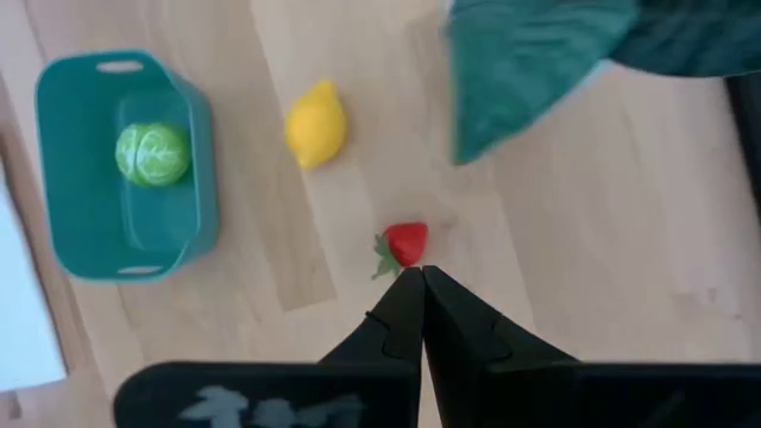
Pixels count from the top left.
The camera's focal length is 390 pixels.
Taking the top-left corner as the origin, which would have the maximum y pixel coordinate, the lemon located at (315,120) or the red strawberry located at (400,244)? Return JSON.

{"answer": "the red strawberry"}

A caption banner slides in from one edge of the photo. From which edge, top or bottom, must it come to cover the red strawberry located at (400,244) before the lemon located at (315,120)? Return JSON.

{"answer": "bottom"}

